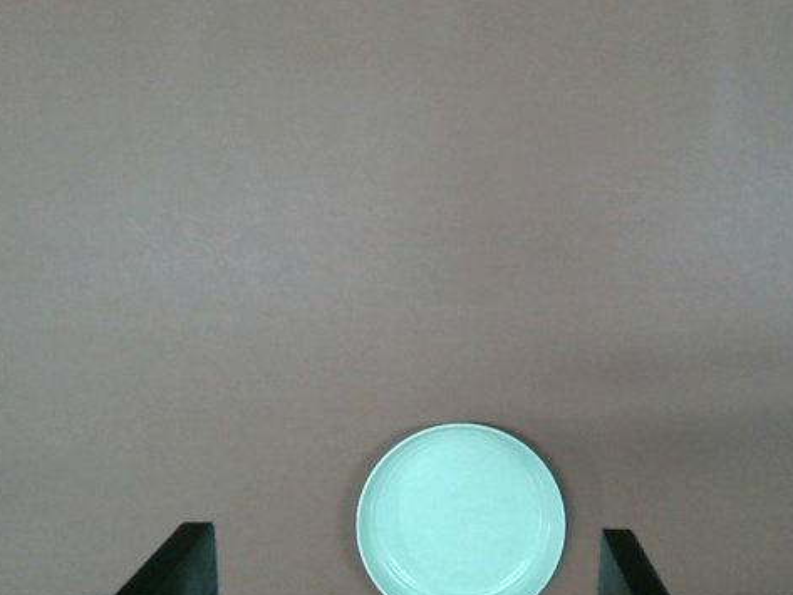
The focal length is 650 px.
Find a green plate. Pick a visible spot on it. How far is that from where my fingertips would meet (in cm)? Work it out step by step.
Where the fingertips would meet: at (408, 561), depth ~ 16.4 cm
Green plate: at (461, 525), depth ~ 63.8 cm
Forward = object depth - fingertip depth = 63.8 - 16.4 = 47.4 cm
Right of the fingertips ~ 2.2 cm
Down from the fingertips ~ 14.4 cm
Distance = sqrt(forward**2 + right**2 + down**2) = sqrt(47.4**2 + 2.2**2 + 14.4**2) = 49.6 cm
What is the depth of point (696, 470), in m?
0.644
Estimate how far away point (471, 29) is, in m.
0.626
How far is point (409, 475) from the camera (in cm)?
63.6
